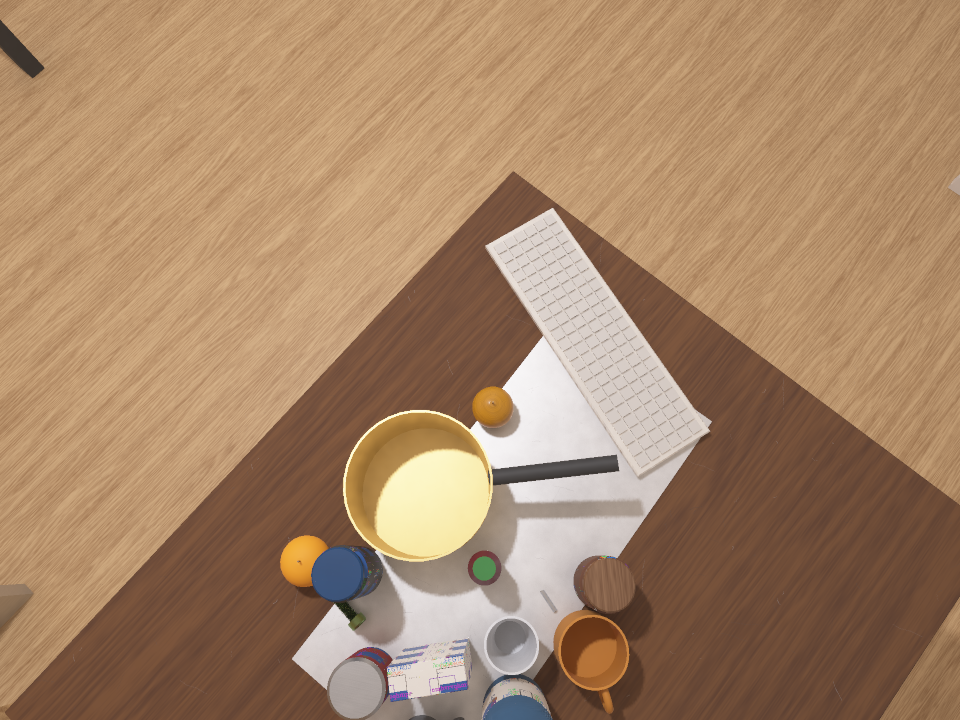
Q1. What's the length of the vector from the bolt at pixel (x=351, y=615) to the box at pixel (x=430, y=670), in inches?
A1. 8.2

Q2. The box at pixel (x=430, y=670) closer than the cup at pixel (x=511, y=645)? True or false?
A2. True.

Q3. Estimate the camera's range to the bottle at pixel (x=484, y=568). Report lengths in inches.
A3. 35.8

